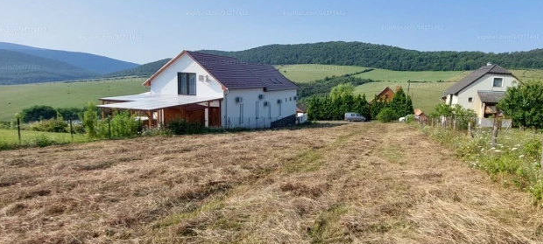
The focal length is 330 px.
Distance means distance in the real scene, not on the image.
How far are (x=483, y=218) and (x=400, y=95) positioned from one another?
124 feet

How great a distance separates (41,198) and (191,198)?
102 inches

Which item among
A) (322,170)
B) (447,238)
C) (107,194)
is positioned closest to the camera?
(447,238)

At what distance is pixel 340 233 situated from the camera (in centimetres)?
432

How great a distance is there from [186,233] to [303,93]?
5979 centimetres

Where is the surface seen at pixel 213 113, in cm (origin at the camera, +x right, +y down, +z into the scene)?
(-341, -55, 2221)

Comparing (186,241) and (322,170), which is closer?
(186,241)

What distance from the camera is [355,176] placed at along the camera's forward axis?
7412mm

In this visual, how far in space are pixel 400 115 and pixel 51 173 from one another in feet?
121

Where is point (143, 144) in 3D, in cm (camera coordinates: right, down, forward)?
(-479, 91, 1424)

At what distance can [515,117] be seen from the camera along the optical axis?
21099 mm

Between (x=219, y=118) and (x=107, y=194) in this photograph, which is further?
(x=219, y=118)

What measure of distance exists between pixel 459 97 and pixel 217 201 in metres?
34.5

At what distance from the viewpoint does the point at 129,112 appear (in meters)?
18.8

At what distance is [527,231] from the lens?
12.2 ft

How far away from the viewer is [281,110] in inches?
1101

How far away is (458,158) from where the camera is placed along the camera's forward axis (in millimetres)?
8588

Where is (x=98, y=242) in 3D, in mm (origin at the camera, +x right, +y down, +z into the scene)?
(-2056, 1507, 4597)

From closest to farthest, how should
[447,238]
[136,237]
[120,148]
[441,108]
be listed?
[447,238] → [136,237] → [120,148] → [441,108]

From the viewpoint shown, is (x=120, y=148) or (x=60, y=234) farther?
(x=120, y=148)

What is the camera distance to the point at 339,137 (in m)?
15.9

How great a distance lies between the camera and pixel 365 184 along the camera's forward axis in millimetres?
6657

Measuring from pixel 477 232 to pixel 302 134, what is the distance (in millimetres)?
14313
